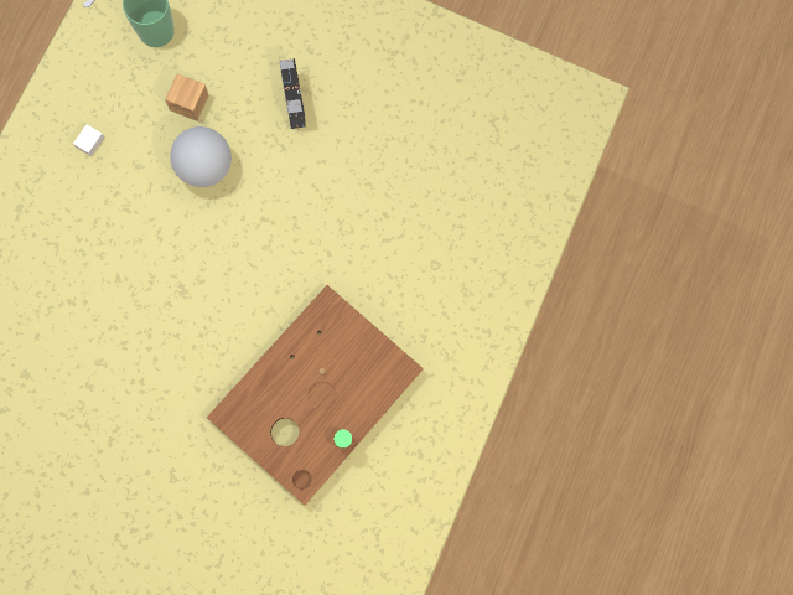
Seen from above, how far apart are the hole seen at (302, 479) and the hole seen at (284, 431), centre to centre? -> roughly 59 mm
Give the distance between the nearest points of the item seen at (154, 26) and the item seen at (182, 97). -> roughly 56 mm
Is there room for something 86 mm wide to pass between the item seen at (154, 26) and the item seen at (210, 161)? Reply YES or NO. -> YES
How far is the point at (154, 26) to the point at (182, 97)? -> roughly 90 mm
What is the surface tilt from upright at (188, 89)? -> roughly 90 deg
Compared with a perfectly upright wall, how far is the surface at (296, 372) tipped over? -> roughly 90 deg
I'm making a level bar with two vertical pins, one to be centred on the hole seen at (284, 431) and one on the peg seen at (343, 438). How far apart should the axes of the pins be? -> roughly 69 mm
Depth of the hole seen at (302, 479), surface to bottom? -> roughly 12 mm
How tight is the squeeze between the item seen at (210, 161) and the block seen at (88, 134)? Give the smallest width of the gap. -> roughly 96 mm
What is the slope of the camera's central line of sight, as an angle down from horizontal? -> roughly 79 deg
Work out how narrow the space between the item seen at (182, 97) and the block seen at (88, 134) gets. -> roughly 88 mm
